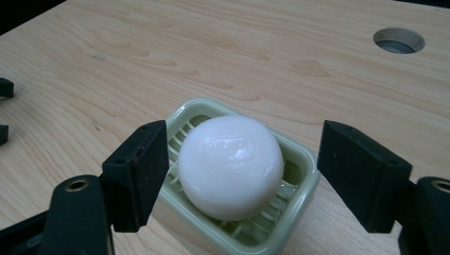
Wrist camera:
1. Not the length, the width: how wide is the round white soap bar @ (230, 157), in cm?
approx. 6.2 cm
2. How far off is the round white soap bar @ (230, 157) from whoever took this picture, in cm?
approx. 13.7 cm
